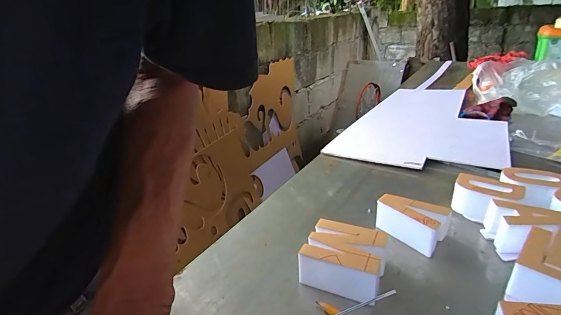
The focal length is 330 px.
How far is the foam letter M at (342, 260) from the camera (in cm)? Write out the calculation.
Edge pixels: (298, 251), (383, 273)
True size ≈ 9.8 cm
Size in pixels = √((383 − 298)² + (273 − 251)²) = 88 px
Depth = focal length × true size / size in pixels = 330 × 9.8 / 88 = 36.8 cm
